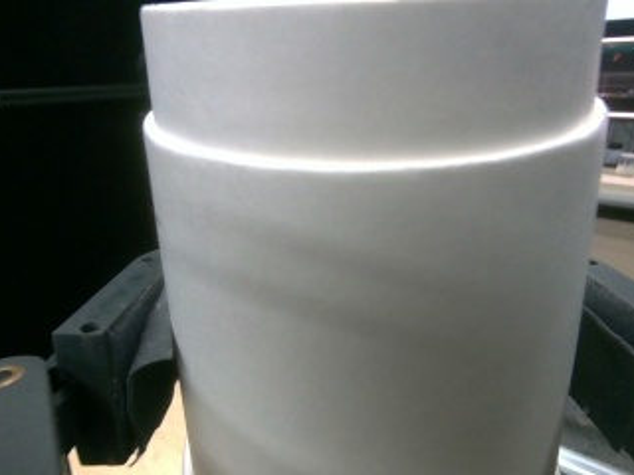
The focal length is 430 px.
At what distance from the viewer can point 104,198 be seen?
124.6 cm

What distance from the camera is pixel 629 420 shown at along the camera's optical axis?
6.9cm

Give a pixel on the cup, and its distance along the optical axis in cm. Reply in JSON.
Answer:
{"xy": [367, 248], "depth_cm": 4.6}

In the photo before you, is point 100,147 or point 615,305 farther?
point 100,147

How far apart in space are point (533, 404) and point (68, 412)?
0.069 meters

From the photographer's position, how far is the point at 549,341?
0.059 meters

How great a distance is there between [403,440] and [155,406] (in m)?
0.040

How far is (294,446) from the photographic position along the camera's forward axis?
5.9cm

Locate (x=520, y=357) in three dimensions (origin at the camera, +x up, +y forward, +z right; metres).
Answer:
(-0.016, 0.056, 0.027)

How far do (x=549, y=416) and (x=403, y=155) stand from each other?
5.1cm

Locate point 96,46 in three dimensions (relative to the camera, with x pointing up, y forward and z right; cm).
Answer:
(52.0, 116.5, -60.0)

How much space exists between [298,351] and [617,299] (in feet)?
0.188

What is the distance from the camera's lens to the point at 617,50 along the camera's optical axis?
1.843 m

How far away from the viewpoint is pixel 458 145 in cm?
4.3

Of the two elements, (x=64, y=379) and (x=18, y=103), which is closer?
(x=64, y=379)

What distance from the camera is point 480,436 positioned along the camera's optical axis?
0.194 feet

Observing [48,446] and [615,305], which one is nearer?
[48,446]

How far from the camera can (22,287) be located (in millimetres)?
1093
